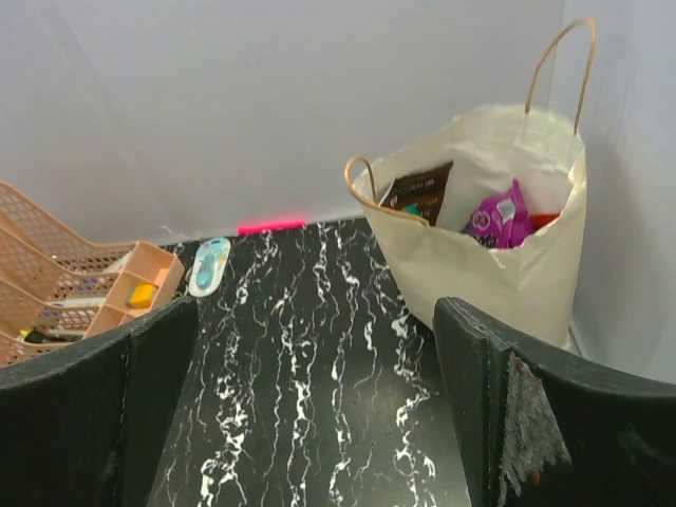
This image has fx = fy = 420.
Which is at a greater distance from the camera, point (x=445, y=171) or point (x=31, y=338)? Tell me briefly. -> Point (x=31, y=338) is further away.
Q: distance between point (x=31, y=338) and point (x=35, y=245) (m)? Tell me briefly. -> About 0.195 meters, straight-line.
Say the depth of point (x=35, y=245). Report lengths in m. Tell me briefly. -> It's 0.857 meters away.
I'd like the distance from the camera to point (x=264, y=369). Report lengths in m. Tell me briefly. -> I'd estimate 0.683 meters.
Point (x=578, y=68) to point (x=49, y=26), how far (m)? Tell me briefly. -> Best guess: 0.829 meters.
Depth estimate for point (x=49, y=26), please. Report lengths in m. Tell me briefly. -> Close to 0.672 meters.
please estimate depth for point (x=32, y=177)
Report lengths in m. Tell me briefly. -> That's 0.877 meters.
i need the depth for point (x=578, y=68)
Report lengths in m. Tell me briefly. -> 0.593 meters.
